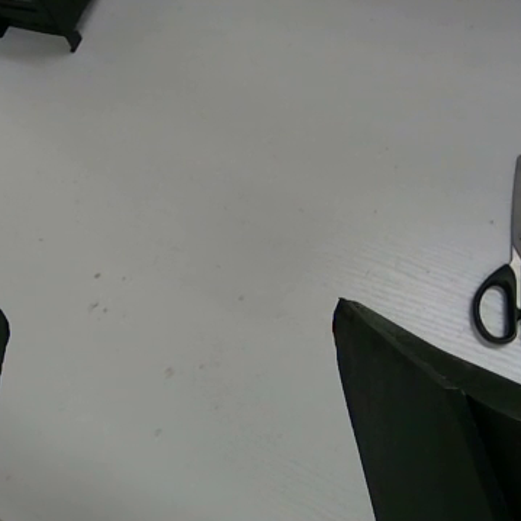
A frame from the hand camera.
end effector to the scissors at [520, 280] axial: 6 inches
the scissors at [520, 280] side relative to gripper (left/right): Right
